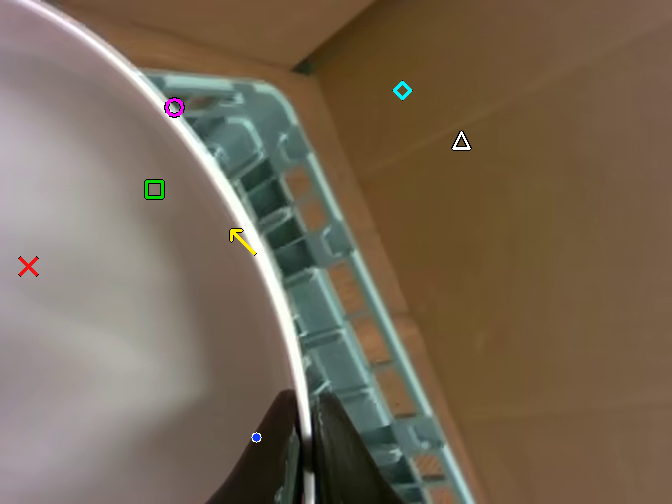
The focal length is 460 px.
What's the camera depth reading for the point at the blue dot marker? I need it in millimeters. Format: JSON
{"estimate_mm": 72}
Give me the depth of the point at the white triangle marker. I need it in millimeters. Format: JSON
{"estimate_mm": 578}
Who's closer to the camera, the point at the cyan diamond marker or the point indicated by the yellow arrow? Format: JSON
{"estimate": "point indicated by the yellow arrow"}
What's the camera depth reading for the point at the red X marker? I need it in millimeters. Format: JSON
{"estimate_mm": 122}
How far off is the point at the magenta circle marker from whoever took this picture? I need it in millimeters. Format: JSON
{"estimate_mm": 323}
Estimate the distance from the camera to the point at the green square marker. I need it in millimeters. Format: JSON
{"estimate_mm": 113}
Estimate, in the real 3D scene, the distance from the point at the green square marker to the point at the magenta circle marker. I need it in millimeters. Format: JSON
{"estimate_mm": 239}
